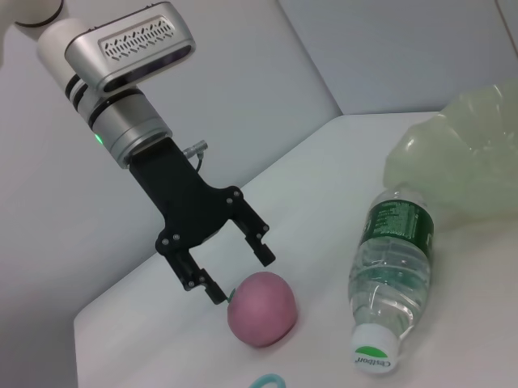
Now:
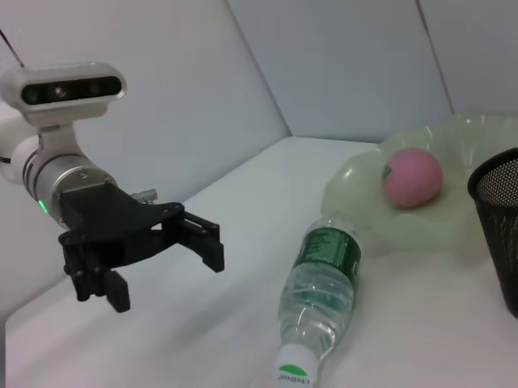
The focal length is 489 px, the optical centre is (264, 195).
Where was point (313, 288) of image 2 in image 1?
[385, 264]
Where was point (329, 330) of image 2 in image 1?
[405, 308]
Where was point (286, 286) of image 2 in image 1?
[354, 265]
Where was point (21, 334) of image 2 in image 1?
[89, 330]
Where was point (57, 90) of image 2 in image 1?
moved
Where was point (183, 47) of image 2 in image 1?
[224, 33]
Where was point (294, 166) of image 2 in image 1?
[348, 144]
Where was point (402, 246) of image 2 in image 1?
[479, 214]
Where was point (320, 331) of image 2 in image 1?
[396, 309]
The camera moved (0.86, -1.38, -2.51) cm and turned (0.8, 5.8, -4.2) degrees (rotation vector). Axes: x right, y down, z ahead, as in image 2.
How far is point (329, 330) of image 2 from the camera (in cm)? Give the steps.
Same point in image 1: (405, 308)
Lens distortion: small
With the camera's turn undone = (405, 308) rotated by (-0.8, -5.8, 4.2) degrees = (345, 321)
Shift in x = 345 - 329 = 16 px
Pixels from centre = 345 - 264 = 81 px
Depth = (focal length · move right - pixels from centre · move ahead) / shift = (489 · 0.86 - 81 · (-2.51)) / 16 = (420.54 - (-203.31)) / 16 = 623.85 / 16 = 39.0 cm
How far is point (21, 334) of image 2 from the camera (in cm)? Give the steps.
Same point in image 1: (89, 330)
Lens distortion: small
With the camera's turn undone = (89, 330) rotated by (-0.8, -5.8, 4.2) degrees = (20, 328)
Shift in y = 328 - 334 = -6 px, too small to triangulate
Depth by eye ≈ 71.9 cm
